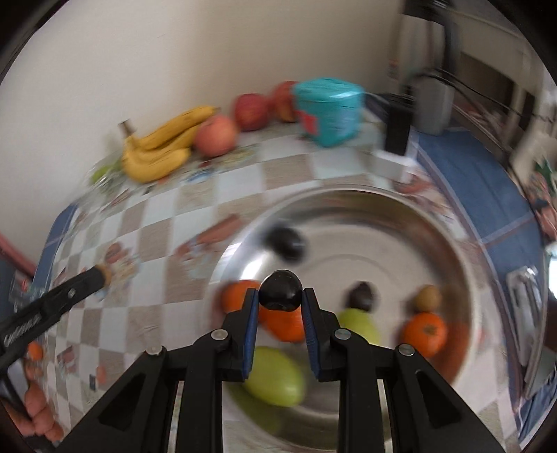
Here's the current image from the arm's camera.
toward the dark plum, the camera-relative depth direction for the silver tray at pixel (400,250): closer
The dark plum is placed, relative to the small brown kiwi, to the left in this shot.
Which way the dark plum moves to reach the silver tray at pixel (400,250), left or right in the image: right.
